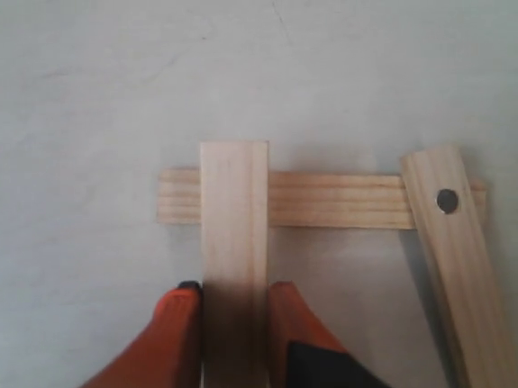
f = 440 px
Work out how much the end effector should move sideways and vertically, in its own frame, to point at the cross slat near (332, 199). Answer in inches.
The gripper should go 1.2 in right and 0.8 in up.
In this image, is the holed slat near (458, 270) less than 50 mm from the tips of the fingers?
No
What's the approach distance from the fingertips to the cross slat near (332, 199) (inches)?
Something like 1.3 in.
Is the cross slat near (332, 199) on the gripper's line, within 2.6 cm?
No
